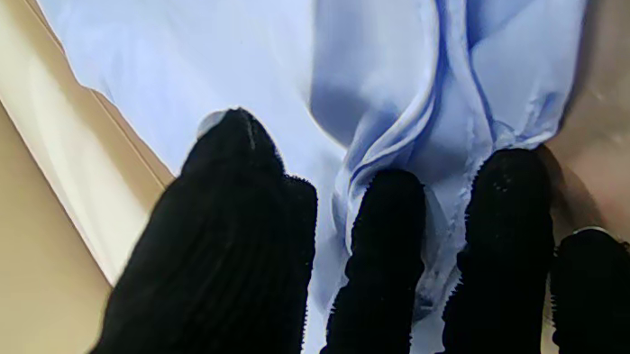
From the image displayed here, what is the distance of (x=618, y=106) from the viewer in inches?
3.92

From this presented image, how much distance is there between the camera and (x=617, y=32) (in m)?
0.094

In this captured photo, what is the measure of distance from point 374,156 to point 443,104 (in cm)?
2.3

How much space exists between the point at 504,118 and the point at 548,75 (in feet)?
0.047

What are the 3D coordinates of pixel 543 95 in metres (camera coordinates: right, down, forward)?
(0.049, -0.017, 0.107)

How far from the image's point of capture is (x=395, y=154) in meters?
0.134

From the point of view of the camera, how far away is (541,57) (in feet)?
0.344

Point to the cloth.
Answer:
(298, 21)

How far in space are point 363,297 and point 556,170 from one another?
56mm

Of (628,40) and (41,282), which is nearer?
(628,40)

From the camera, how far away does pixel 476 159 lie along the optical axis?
4.93 inches

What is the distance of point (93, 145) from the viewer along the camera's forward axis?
460mm

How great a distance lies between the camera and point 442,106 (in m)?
0.123

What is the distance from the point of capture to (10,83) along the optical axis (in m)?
0.485

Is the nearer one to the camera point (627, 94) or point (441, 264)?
point (627, 94)

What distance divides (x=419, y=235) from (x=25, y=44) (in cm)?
51.6

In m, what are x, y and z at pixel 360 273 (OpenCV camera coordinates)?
(0.011, 0.024, 0.123)

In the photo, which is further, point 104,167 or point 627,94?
point 104,167
